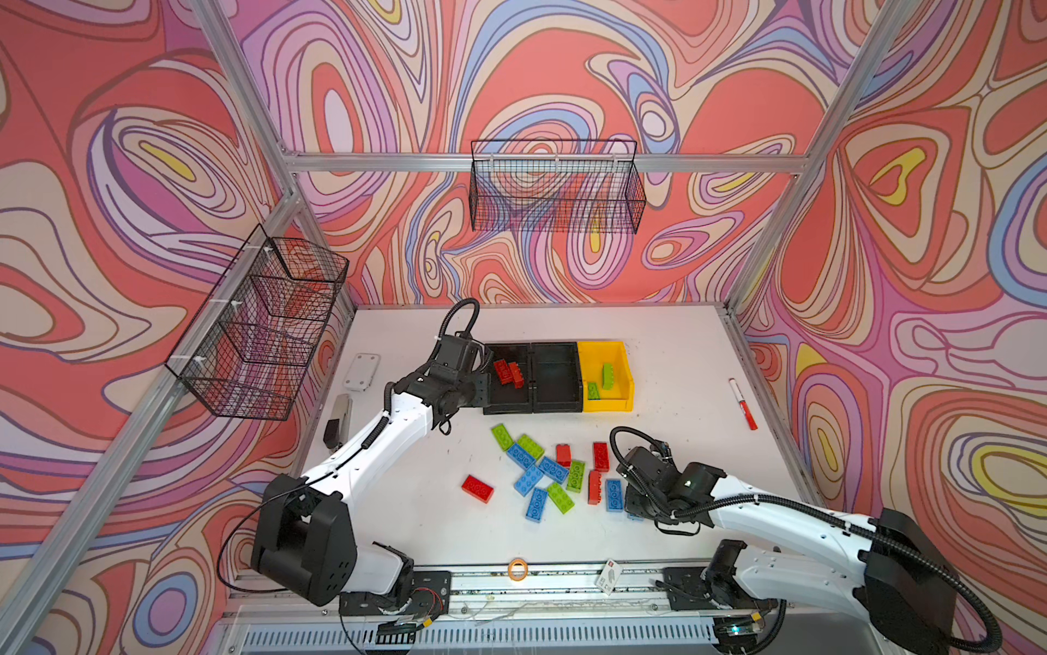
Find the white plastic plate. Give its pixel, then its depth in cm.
(363, 368), 107.3 cm
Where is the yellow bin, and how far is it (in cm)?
(593, 361), 111.2 cm
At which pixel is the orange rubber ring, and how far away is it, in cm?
(517, 561), 77.1 cm
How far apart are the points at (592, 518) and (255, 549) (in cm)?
61.0
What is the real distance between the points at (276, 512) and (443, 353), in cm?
31.6
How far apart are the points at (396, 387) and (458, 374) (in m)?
0.10
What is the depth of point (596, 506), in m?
0.85
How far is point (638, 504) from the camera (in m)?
0.75
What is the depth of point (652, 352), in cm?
113.1
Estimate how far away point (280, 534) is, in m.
0.42
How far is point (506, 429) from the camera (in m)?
0.96
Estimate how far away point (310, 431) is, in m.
1.02
